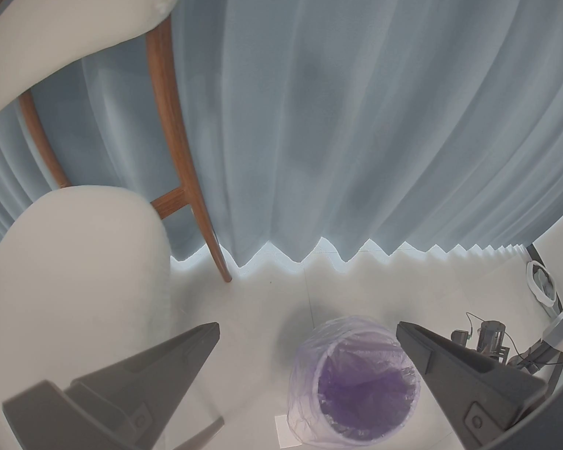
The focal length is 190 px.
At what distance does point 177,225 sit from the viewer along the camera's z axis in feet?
1.648

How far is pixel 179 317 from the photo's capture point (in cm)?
51.7

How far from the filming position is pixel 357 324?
336 mm

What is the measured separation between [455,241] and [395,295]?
466 mm

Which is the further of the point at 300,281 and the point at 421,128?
the point at 300,281

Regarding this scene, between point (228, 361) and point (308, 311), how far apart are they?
0.283 meters

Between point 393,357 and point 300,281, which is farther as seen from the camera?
point 300,281

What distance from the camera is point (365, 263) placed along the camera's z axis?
71.8 cm

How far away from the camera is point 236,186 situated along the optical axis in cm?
37.8

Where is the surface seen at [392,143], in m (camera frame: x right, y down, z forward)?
(0.248, -0.191, 0.373)

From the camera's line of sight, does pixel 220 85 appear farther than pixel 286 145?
No

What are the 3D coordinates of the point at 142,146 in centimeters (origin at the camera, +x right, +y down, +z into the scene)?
(-25.6, -14.4, 29.8)

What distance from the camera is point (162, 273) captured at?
0.174 m

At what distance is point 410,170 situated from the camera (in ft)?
1.154

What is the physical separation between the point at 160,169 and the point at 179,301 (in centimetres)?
41.2

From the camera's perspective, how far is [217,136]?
0.290 meters

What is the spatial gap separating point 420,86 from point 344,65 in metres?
0.184

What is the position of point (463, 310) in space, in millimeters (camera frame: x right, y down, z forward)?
(827, 391, 583)

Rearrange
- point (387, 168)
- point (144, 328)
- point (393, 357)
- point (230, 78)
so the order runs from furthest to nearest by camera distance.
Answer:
point (387, 168)
point (393, 357)
point (230, 78)
point (144, 328)

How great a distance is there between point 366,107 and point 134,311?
1.438ft

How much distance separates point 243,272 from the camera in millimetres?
633

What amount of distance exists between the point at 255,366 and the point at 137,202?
0.492 metres

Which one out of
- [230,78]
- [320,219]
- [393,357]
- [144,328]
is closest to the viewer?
[144,328]
